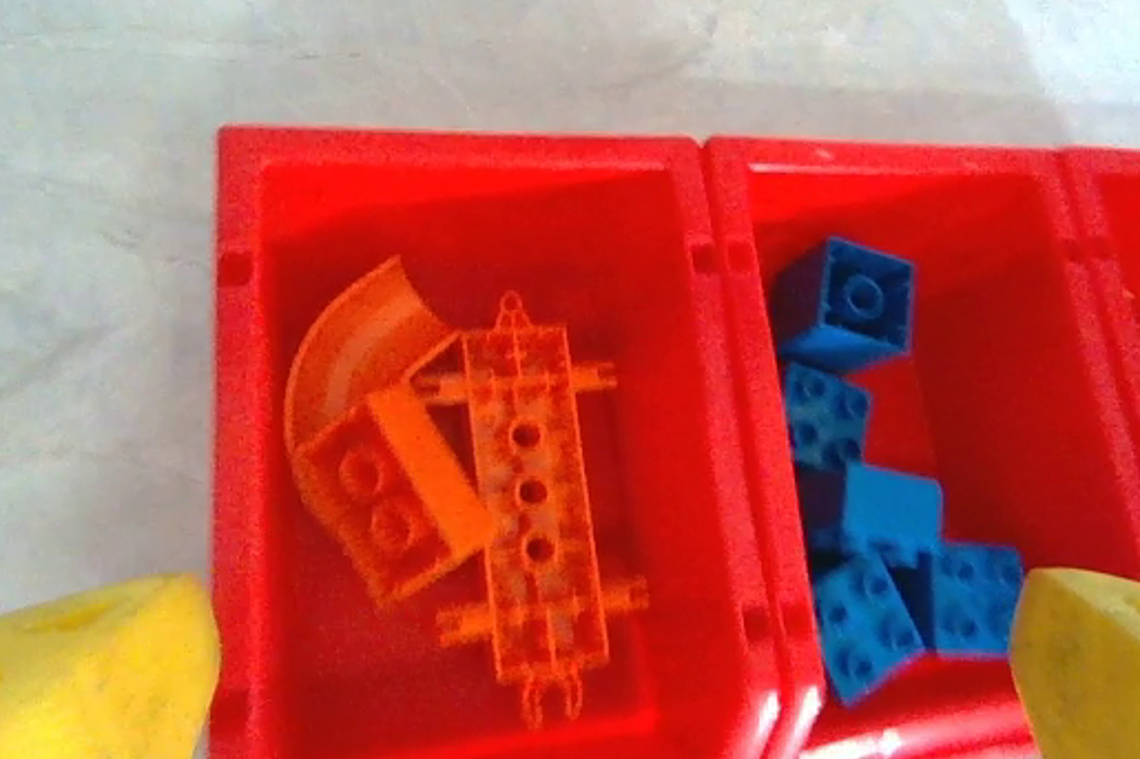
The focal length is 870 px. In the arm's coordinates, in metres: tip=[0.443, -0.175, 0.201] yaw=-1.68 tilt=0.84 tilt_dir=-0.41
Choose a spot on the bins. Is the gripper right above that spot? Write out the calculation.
Bins: at (463, 149)
Spot straight below the gripper: (421, 610)
Gap right in the image: about -0.005 m, ignoring height (the point only appears right of the landing spot because of the viewpoint)
Gap up in the image: about 0.107 m
Image right, in the arm's axes = (cos(yaw), sin(yaw)) = (cos(-1.68), sin(-1.68)) = (-0.109, -0.994)
Image up, in the arm's axes = (-sin(yaw), cos(yaw)) = (0.994, -0.109)
Move = gap right * image right + gap up * image up = -0.005 * (-0.109, -0.994) + 0.107 * (0.994, -0.109) = (0.107, -0.007) m
Goal = tip + move = (0.443, -0.175) + (0.107, -0.007) = (0.550, -0.182) m
Length of the move = sqrt(0.107^2 + (-0.007)^2) = 0.107 m
Lined up (within 0.02 m)? 0.107 >= 0.02, so no
